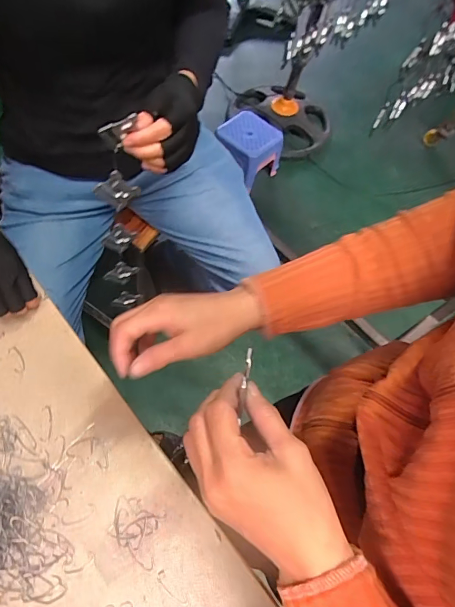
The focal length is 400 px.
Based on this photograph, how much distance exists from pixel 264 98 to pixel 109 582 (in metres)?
2.276

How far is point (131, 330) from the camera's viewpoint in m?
0.339

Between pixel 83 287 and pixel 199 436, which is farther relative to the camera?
pixel 83 287

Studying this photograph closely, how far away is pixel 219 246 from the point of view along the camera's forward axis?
802mm

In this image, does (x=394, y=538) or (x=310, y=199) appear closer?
(x=394, y=538)

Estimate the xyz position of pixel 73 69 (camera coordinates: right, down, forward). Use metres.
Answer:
(-0.214, -0.313, 0.551)

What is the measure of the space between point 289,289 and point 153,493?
0.846 feet

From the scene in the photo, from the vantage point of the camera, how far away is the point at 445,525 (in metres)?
0.219

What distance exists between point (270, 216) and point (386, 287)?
154.1 cm

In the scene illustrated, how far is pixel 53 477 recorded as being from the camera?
0.398m

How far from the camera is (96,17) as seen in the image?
1.711 feet

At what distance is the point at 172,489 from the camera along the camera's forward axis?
41.8cm

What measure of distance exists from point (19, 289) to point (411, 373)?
398 millimetres

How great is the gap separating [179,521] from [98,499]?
0.089 m

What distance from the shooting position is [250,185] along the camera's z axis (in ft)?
5.851

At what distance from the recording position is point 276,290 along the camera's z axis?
0.353 metres

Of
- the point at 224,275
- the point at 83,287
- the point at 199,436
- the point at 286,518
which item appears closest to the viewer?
the point at 286,518

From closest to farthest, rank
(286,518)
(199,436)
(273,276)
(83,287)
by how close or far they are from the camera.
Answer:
(286,518) → (199,436) → (273,276) → (83,287)

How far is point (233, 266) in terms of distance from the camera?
2.708 ft

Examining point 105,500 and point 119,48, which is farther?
point 119,48

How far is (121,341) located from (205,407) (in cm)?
11.3

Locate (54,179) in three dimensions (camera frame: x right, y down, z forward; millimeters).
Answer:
(-298, -207, 666)

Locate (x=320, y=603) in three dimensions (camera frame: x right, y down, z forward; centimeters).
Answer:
(4.9, 16.7, 22.1)
